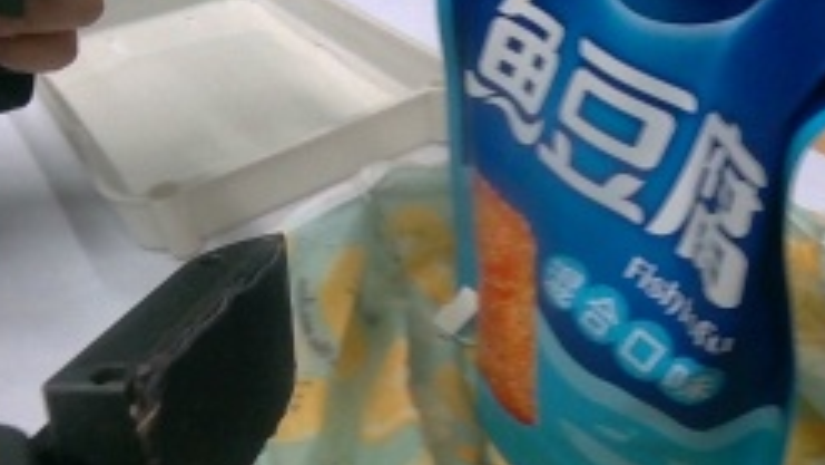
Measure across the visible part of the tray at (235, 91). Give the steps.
Actual span ≈ 20.4 cm
Edges: (77, 149), (369, 16)
Span in pixels = √((369 - 77)² + (149 - 16)²) = 321 px
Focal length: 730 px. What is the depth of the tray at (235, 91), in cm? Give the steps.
Distance = focal length · actual span / span in pixels = 730 · 20.4 / 321 = 46.4 cm
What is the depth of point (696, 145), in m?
0.171
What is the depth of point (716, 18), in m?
0.163
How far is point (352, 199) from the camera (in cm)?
26.2
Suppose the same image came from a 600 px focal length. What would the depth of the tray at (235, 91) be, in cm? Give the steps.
Distance = focal length · actual span / span in pixels = 600 · 20.4 / 321 = 38.1 cm
